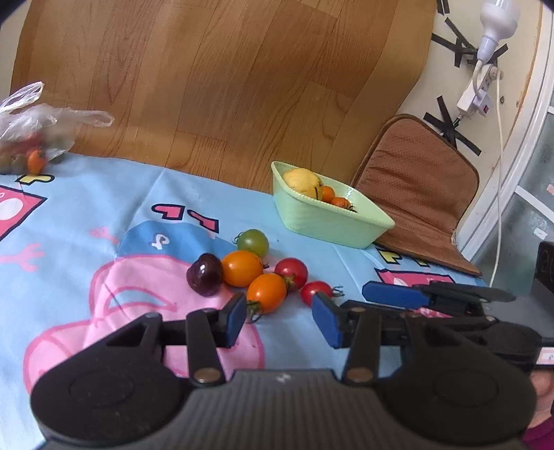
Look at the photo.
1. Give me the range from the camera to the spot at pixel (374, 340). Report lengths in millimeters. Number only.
76
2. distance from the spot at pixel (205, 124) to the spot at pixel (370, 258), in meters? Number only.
0.324
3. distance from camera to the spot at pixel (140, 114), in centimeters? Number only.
33.6
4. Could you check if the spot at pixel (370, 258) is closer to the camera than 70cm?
yes
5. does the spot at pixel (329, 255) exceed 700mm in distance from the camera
no
